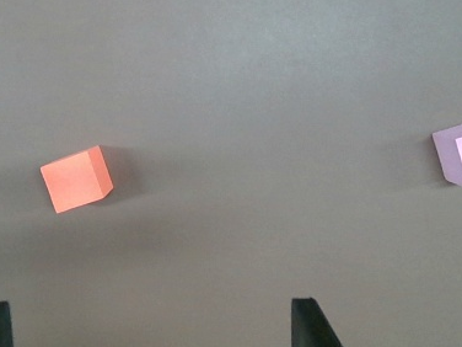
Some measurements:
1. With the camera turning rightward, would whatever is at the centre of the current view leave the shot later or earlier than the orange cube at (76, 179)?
Later.
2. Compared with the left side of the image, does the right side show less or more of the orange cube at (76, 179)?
Less.
